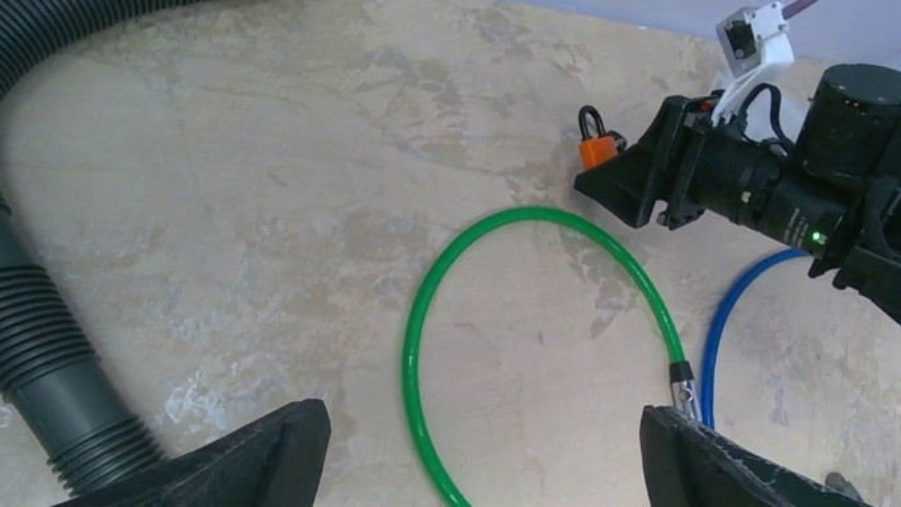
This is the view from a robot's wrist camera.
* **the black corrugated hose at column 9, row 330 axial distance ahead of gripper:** 10.7 centimeters
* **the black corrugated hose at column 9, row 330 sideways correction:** left: 24.7 centimeters
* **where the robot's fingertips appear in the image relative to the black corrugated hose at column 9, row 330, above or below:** below
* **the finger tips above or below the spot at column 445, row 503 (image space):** above
